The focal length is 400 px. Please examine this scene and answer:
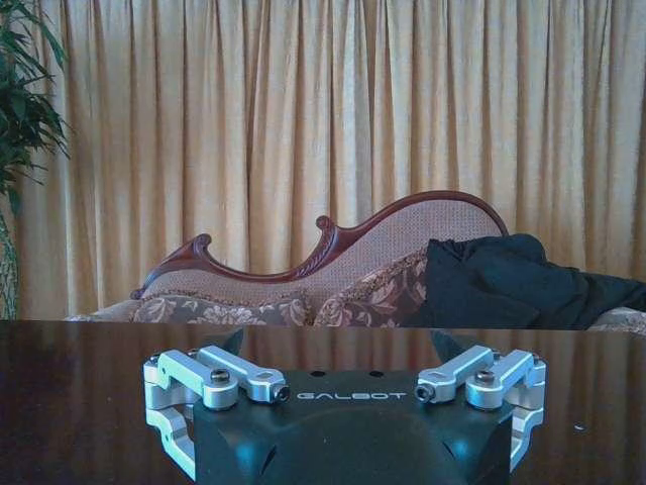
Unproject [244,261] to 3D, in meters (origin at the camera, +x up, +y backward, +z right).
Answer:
(-0.093, -2.296, -0.428)

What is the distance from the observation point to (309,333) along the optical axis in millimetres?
517

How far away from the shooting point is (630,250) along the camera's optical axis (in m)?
2.156

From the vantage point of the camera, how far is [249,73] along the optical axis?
7.411 ft

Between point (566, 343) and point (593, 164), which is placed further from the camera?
point (593, 164)

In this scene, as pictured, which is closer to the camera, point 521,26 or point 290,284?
point 290,284

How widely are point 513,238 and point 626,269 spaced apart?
146.8 centimetres

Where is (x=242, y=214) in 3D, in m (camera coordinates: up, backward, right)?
(0.175, -2.282, -0.437)

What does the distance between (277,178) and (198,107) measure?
622mm

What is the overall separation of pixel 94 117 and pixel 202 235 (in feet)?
3.957

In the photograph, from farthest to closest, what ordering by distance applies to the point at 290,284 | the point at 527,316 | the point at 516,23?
the point at 516,23 → the point at 290,284 → the point at 527,316

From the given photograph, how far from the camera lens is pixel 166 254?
237.5 centimetres

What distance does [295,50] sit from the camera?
7.321 feet

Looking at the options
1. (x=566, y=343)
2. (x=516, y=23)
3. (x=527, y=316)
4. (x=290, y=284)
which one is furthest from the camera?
(x=516, y=23)

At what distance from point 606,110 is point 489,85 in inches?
25.51

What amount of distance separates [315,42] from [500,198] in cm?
135.6

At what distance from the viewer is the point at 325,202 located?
2251 mm

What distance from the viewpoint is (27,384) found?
38.1 centimetres

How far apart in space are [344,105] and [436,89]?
524 mm

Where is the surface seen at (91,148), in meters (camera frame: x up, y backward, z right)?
(0.584, -2.358, -1.366)

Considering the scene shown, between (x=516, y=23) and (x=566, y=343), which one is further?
(x=516, y=23)

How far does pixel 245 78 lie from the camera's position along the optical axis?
2254mm

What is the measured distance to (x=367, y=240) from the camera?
1.727 meters
